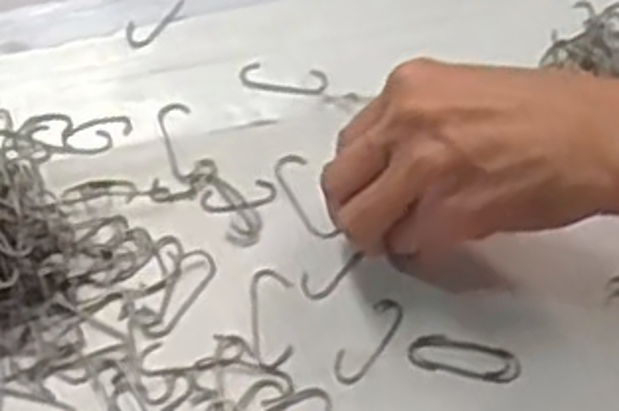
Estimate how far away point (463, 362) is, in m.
0.461
